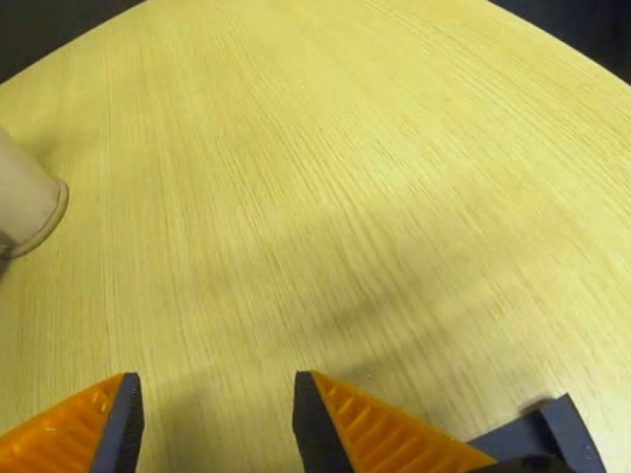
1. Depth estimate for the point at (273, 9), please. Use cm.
approximately 41.3 cm
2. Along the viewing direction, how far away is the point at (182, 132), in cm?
approximately 33.6 cm
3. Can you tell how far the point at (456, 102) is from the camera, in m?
approximately 0.275 m
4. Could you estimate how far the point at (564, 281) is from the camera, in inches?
approximately 7.7 in
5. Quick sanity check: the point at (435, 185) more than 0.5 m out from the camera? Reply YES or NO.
NO
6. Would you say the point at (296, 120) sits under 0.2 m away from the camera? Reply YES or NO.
NO
